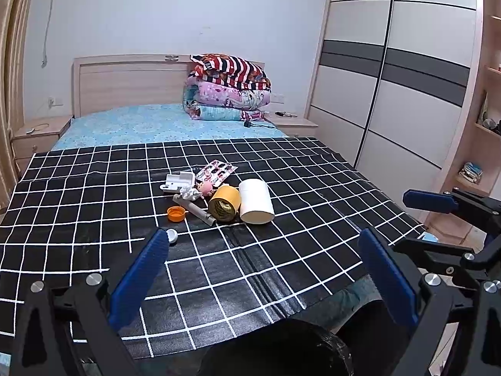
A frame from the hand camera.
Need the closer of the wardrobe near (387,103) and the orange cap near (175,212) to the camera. The orange cap is nearer.
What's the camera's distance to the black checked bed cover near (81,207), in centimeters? Depth: 31.9 cm.
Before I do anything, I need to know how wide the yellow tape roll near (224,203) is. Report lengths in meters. I'd put it at 0.045 m.
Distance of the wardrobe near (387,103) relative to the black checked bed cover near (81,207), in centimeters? The distance is about 209.1 cm.
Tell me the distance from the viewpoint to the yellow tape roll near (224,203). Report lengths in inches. I'd say 14.6 in.
